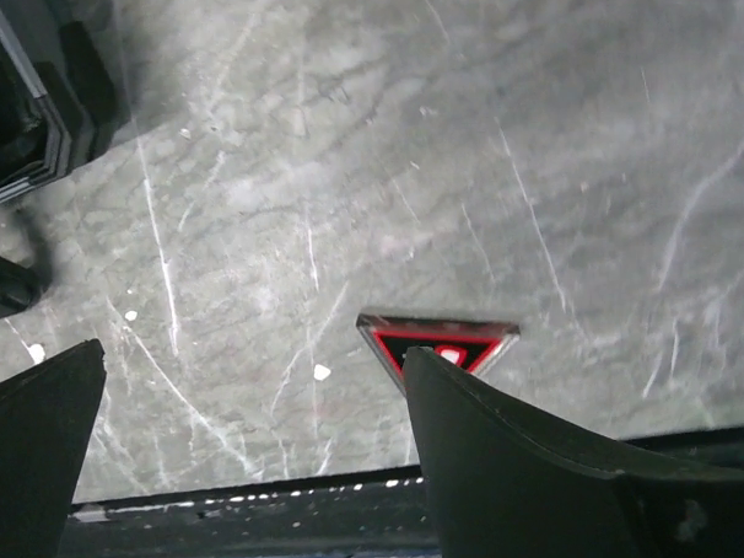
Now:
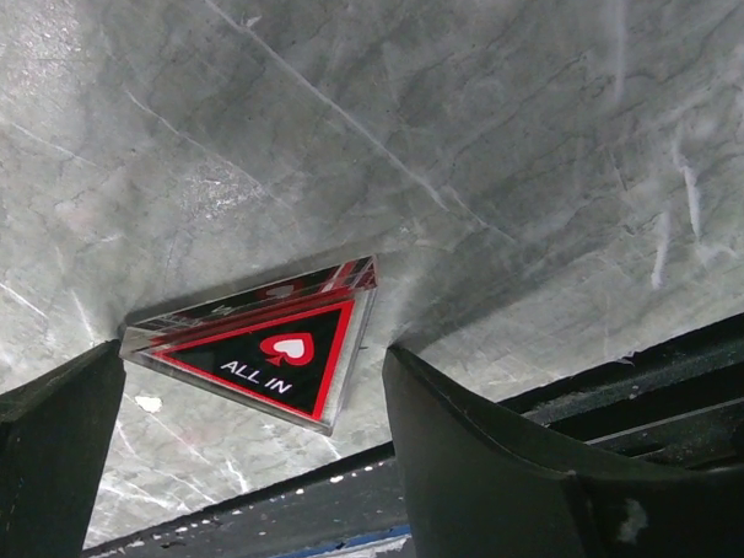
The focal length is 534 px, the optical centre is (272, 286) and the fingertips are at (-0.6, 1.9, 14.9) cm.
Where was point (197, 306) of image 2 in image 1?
[407, 317]
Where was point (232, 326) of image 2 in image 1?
[426, 333]
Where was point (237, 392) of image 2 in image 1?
[396, 381]
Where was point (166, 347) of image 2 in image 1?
[382, 331]
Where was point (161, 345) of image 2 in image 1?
[380, 329]
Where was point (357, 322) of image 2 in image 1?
[491, 358]
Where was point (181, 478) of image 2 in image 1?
[283, 445]
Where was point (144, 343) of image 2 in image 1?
[369, 325]
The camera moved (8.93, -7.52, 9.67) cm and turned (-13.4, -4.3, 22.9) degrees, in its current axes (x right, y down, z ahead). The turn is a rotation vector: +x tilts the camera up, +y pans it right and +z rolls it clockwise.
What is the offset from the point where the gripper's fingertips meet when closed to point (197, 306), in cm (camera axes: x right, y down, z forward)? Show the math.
Match in image 1: (407, 317)
Lens distortion: small
Without the rotation = (407, 317) rotated by (13.4, 4.3, -22.9) degrees = (430, 127)
Parallax in x = 430 - 197 = 233 px
Pixels from centre = 430 - 272 = 158 px
Depth = (focal length * move right - pixels from centre * move ahead) / parallax = (534 * 8.93 - 158 * 9.67) / 233 = (4768.62 - 1527.86) / 233 = 3240.76 / 233 = 13.9 cm
Right of the camera = (x - centre x) * depth / focal length = (197 - 272) * 13.9 / 534 = -2.0 cm
Down from the camera = (y - centre y) * depth / focal length = (306 - 286) * 13.9 / 534 = 0.5 cm
From the fingertips = (right, down, depth) - fingertips = (-2.0, 0.5, 13.9) - (-0.6, 1.9, 14.9) = (-1.4, -1.4, -1.0) cm
Would the fingertips close on that exact spot? maybe
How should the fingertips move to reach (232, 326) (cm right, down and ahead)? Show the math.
Match in image 1: (426, 333)
Lens distortion: small
Without the rotation = (426, 333) rotated by (13.4, 4.3, -22.9) degrees = (454, 135)
Parallax in x = 454 - 232 = 222 px
Pixels from centre = 454 - 272 = 182 px
Depth = (focal length * move right - pixels from centre * move ahead) / parallax = (534 * 8.93 - 182 * 9.67) / 222 = (4768.62 - 1759.94) / 222 = 3008.68 / 222 = 13.6 cm
Right of the camera = (x - centre x) * depth / focal length = (232 - 272) * 13.6 / 534 = -1.0 cm
Down from the camera = (y - centre y) * depth / focal length = (326 - 286) * 13.6 / 534 = 1.0 cm
From the fingertips = (right, down, depth) - fingertips = (-1.0, 1.0, 13.6) - (-0.6, 1.9, 14.9) = (-0.4, -0.9, -1.3) cm
Would the fingertips close on that exact spot? maybe
